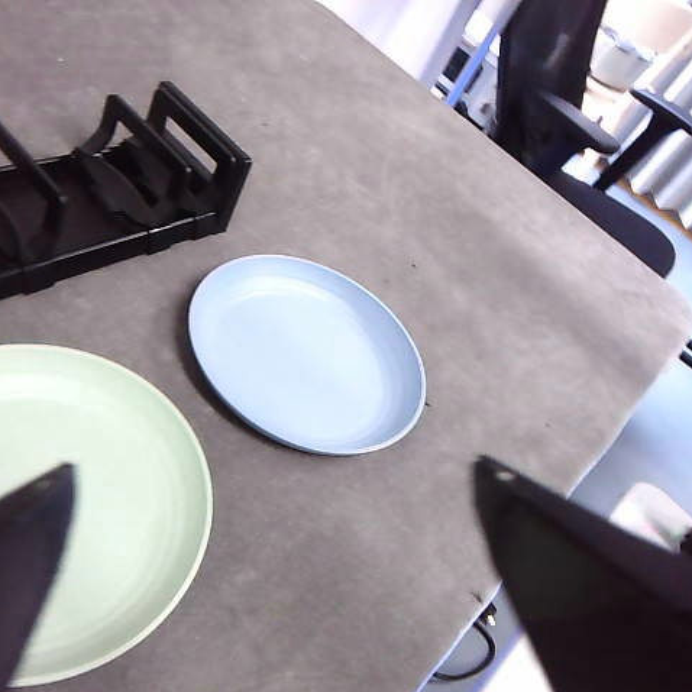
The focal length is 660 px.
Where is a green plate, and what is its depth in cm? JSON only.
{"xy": [19, 420], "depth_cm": 40.6}
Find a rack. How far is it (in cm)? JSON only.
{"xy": [5, 210], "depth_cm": 48.6}
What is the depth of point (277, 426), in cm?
47.6
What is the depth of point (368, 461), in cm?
49.1
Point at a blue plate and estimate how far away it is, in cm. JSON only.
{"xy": [307, 352], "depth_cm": 53.9}
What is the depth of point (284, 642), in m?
0.381
